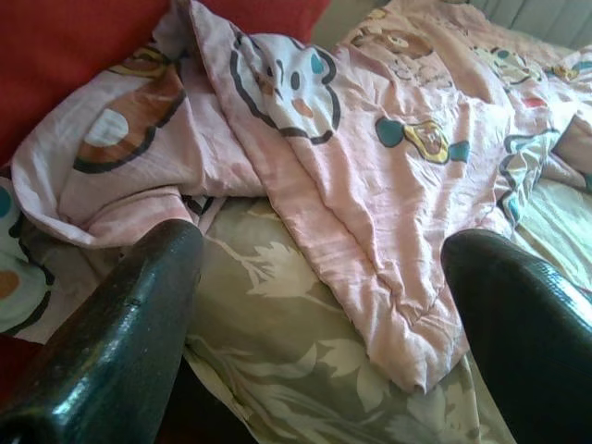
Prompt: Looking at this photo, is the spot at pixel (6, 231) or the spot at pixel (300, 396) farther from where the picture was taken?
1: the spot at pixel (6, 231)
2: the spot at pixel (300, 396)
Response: 2

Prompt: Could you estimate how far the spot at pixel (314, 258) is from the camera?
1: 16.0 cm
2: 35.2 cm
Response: 2

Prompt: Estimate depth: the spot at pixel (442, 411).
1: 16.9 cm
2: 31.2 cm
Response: 2

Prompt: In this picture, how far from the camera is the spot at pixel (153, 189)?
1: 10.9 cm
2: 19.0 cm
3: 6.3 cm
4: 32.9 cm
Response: 4

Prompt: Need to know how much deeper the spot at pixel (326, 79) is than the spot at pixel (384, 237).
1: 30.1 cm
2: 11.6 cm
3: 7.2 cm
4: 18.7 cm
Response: 2

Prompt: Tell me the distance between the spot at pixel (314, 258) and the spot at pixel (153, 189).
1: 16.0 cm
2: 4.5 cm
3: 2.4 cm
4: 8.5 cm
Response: 1

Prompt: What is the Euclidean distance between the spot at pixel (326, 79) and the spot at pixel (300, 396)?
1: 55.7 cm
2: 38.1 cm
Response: 2

